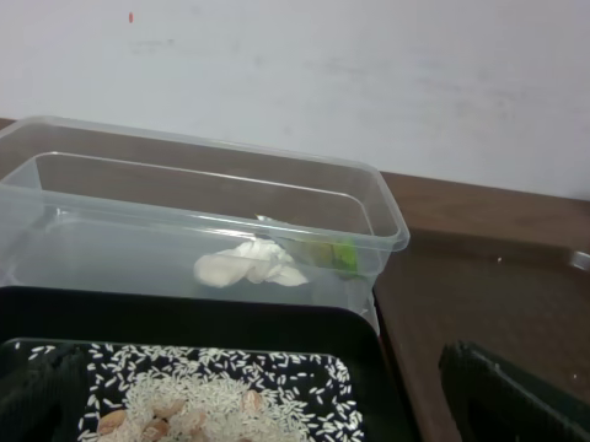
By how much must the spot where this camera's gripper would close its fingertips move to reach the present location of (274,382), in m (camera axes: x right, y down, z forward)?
(-0.005, 0.075, 0.174)

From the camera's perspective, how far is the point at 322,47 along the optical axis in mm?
527

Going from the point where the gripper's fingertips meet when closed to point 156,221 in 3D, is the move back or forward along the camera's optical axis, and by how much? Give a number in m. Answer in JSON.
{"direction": "forward", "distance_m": 0.152}

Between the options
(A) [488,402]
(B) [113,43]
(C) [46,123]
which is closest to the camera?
(A) [488,402]

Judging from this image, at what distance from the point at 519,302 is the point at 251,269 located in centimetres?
27.9

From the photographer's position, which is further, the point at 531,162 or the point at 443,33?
the point at 531,162

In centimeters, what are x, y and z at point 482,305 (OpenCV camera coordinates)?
(17.4, 7.9, 38.7)

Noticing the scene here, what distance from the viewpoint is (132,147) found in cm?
35.0

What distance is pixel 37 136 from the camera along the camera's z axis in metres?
0.323

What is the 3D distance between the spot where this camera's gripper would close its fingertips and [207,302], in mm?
180

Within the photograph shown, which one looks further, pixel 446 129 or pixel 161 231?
pixel 446 129

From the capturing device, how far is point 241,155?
360 mm

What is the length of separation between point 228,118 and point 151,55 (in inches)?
5.13

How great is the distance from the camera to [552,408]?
6.5 cm

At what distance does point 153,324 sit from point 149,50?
0.401 meters

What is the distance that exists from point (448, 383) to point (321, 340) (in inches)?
8.20

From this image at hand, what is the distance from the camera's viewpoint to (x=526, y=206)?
0.605 m

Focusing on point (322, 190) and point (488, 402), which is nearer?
point (488, 402)

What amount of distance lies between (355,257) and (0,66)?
55.9 cm

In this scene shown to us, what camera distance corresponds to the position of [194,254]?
26.5 centimetres

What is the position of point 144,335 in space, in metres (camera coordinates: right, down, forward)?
(-0.105, 0.080, 0.269)

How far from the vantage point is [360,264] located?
27.7cm

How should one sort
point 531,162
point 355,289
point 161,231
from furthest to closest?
point 531,162 → point 355,289 → point 161,231

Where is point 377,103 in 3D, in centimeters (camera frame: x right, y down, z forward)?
(11.4, -16.4, 56.9)

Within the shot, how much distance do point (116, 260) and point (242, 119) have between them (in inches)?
13.85

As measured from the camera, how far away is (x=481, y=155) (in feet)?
2.023

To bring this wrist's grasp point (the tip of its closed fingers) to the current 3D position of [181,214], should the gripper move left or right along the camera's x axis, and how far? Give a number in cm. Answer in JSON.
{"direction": "left", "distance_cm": 6.3}
